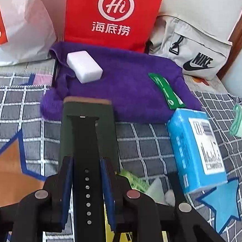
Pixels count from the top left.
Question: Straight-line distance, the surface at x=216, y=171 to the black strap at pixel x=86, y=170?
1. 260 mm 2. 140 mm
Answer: 1

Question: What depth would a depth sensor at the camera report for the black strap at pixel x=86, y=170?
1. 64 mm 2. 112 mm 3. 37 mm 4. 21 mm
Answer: 2

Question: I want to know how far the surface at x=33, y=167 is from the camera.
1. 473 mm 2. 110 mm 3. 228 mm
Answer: 3

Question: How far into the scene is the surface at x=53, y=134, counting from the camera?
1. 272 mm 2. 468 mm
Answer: 1

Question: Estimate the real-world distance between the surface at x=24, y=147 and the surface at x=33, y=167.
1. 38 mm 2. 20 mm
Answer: 1

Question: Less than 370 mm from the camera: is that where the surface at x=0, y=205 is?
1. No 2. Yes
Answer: 2

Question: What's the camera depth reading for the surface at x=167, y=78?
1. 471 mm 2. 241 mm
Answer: 1

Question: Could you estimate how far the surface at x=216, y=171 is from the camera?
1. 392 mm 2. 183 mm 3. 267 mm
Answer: 3

